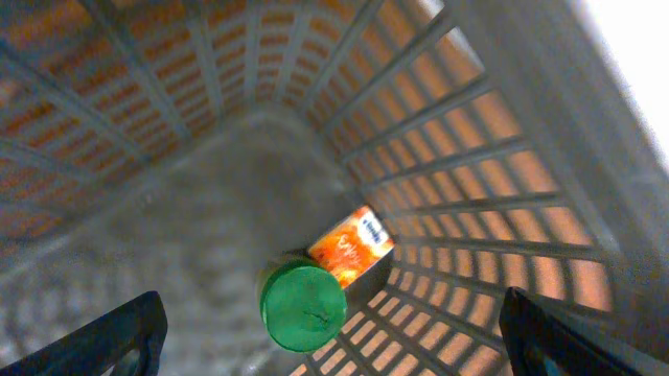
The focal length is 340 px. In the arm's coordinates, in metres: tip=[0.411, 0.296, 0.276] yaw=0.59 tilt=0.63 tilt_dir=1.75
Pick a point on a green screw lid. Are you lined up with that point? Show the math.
Green screw lid: pixel (303, 298)
Where the gripper would land if it went straight down: (263, 250)
Offset right in the image ≈ 0.025 m
Offset up in the image ≈ -0.031 m
Image right, in the arm's axes = (cos(yaw), sin(yaw)) = (cos(0.59), sin(0.59)) = (0.831, 0.556)
Image up, in the arm's axes = (-sin(yaw), cos(yaw)) = (-0.556, 0.831)
Move = offset right × image right + offset up × image up = 0.025 × (0.831, 0.556) + (-0.031) × (-0.556, 0.831) = (0.038, -0.012) m
Target = tip + move = (0.411, 0.296) + (0.038, -0.012) = (0.449, 0.284) m
Distance to move = √(0.038² + (-0.012)²) = 0.040 m
Lined up (within 0.02 m)? 0.040 ≥ 0.02, so no
